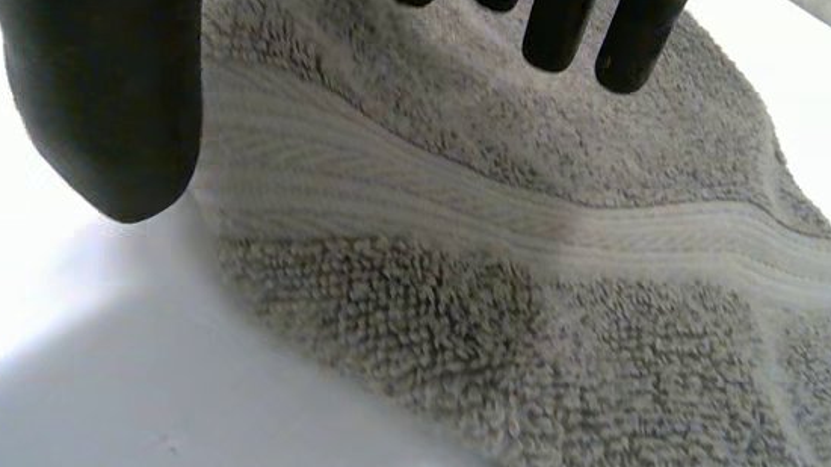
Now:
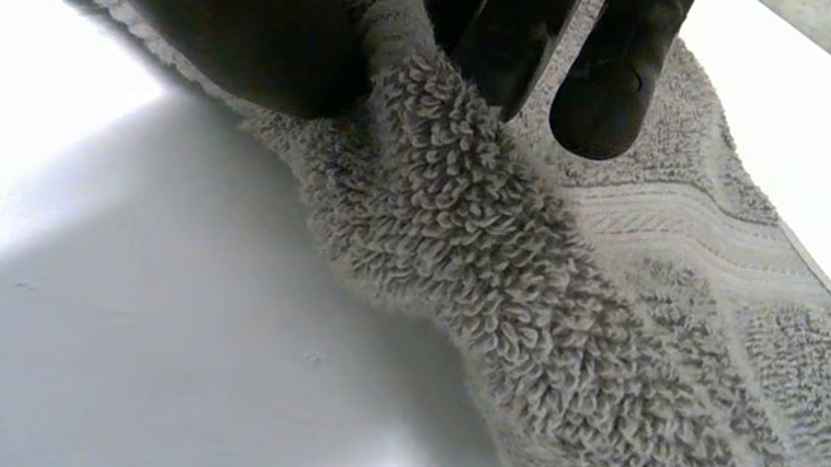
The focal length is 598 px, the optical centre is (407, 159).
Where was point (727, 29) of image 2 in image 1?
[768, 38]
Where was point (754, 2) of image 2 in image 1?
[794, 8]
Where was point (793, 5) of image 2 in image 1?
out of view
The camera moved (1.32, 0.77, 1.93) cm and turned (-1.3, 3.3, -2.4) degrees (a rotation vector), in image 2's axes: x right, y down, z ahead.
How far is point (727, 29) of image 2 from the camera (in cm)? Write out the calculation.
Match in image 1: (768, 38)
Lens distortion: small
With the camera's turn undone = (768, 38) rotated by (1.3, -3.3, 2.4) degrees = (729, 42)
Disparity in y = 42 − 29 = 13 px
Pixels from centre = 42 − 159 = -117 px
Depth = (focal length × move down − pixels from centre × move ahead) ÷ disparity = (598 × 0.77 − (-117) × 1.93) ÷ 13 = (460.46 − (-225.81)) ÷ 13 = 686.27 ÷ 13 = 52.8 cm
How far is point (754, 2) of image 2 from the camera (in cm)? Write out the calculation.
Match in image 1: (794, 8)
Lens distortion: small
With the camera's turn undone = (794, 8) rotated by (1.3, -3.3, 2.4) degrees = (755, 14)
Disparity in y = 14 − 2 = 12 px
Pixels from centre = 14 − 159 = -145 px
Depth = (focal length × move down − pixels from centre × move ahead) ÷ disparity = (598 × 0.77 − (-145) × 1.93) ÷ 12 = (460.46 − (-279.85)) ÷ 12 = 740.31 ÷ 12 = 61.7 cm
